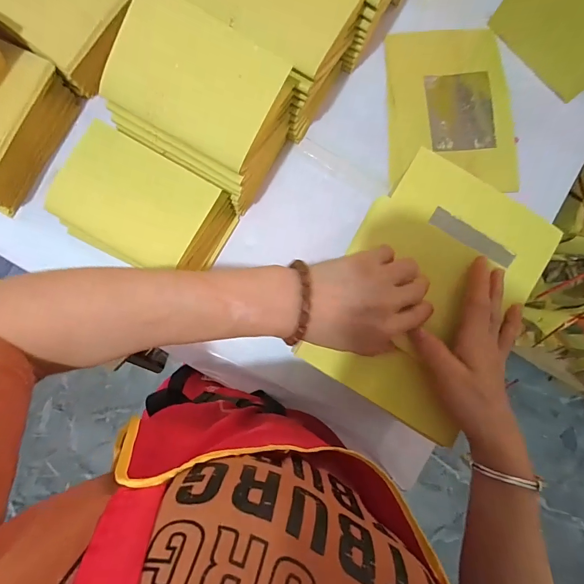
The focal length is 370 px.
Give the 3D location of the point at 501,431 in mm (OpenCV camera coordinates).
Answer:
(158, 105, 277)

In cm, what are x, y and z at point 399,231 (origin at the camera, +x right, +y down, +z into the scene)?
(9.9, -5.5, 33.7)

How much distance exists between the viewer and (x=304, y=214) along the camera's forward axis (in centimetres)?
47.7

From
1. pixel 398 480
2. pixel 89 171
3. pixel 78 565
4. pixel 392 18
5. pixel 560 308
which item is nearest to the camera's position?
pixel 78 565

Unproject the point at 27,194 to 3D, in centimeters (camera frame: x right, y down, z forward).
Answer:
(-32.6, -12.0, 45.2)

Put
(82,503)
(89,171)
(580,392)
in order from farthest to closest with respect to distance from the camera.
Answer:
(580,392) > (89,171) > (82,503)

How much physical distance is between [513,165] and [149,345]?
0.502m

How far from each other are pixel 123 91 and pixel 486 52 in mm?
469

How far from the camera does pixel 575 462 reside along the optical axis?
1418mm

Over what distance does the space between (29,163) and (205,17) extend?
26.4 cm

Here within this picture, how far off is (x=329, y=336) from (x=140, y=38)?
346 millimetres

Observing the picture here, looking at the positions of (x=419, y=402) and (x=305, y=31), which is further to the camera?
(x=305, y=31)

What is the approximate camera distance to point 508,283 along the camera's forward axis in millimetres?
344

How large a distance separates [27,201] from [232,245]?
0.258m

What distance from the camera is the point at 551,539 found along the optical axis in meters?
1.486

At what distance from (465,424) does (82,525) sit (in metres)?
0.263

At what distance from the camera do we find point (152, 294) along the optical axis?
23.2cm

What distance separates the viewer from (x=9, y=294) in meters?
0.217

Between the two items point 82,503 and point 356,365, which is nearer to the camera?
point 82,503

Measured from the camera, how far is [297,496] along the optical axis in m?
0.186

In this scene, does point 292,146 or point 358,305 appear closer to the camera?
point 358,305

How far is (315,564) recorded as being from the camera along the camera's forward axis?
16.3 cm

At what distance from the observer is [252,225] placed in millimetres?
473
